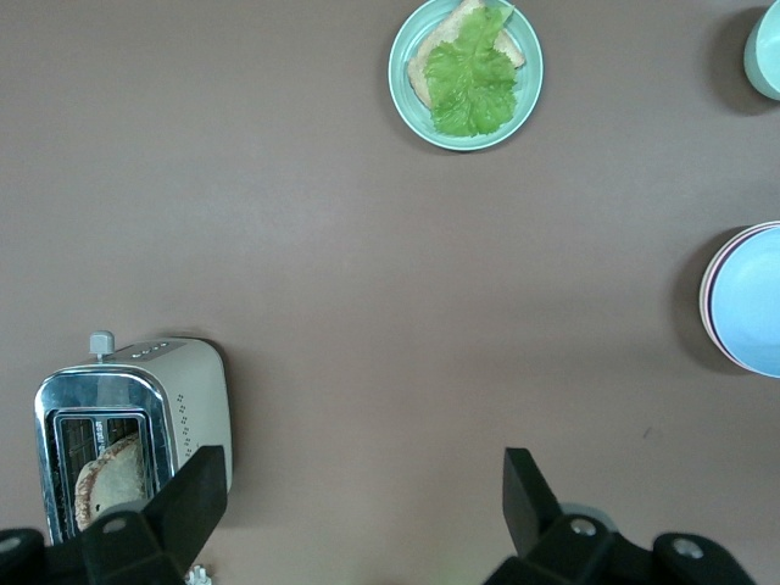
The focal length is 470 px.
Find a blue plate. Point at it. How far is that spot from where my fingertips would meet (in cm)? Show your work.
Where the fingertips would meet: pixel (364, 476), depth ≈ 16.4 cm
Blue plate: pixel (746, 289), depth ≈ 64.1 cm
Forward = object depth - fingertip depth = 64.1 - 16.4 = 47.7 cm
Right of the fingertips ≈ 49.3 cm
Down from the fingertips ≈ -7.4 cm
Straight-line distance = sqrt(forward^2 + right^2 + down^2) = sqrt(47.7^2 + 49.3^2 + (-7.4)^2) = 69.0 cm
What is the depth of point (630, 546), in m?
0.11
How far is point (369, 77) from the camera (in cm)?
63.0
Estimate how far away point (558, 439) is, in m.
0.69
